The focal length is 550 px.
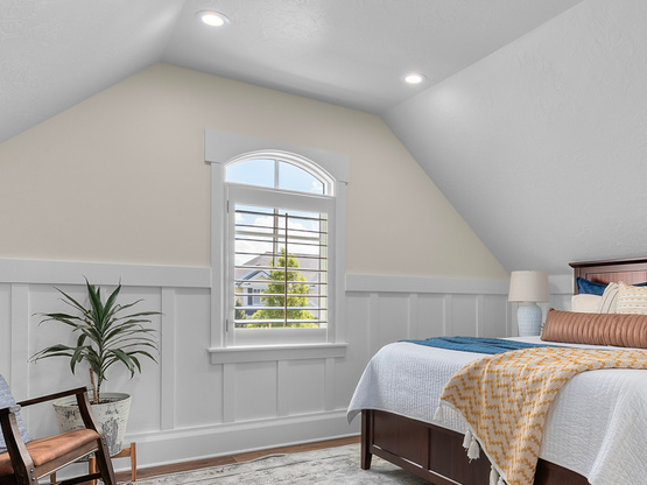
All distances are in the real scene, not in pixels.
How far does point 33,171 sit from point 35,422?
1388 millimetres

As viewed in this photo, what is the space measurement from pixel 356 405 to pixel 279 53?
2.12 metres

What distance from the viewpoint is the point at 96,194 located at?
11.4 ft

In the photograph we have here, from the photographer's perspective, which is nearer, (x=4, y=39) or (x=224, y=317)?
(x=4, y=39)

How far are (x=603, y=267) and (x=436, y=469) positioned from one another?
2.22 m

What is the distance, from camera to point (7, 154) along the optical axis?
3.31m

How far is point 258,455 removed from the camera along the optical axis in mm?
3526

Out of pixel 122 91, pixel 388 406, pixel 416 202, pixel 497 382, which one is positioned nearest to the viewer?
pixel 497 382

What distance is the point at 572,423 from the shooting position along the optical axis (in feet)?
5.85

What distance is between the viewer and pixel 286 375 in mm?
3832

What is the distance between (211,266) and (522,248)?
8.25 ft

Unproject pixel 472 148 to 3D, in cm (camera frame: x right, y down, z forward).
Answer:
(110, -68, 398)

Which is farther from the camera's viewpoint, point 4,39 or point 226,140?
point 226,140

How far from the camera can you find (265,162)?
3.98 meters

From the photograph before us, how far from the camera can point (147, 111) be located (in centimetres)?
366

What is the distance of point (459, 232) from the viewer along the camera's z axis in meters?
4.65

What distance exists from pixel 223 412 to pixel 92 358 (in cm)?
91

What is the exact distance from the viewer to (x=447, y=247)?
4.56m

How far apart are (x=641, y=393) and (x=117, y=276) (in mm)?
2895

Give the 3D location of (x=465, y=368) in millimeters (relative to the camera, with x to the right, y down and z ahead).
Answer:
(619, 549, 2275)

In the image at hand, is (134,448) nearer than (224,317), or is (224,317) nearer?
(134,448)

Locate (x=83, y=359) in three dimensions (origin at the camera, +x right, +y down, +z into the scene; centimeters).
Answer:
(-134, 68, 327)

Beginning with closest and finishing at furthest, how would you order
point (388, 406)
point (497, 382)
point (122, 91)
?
point (497, 382) < point (388, 406) < point (122, 91)
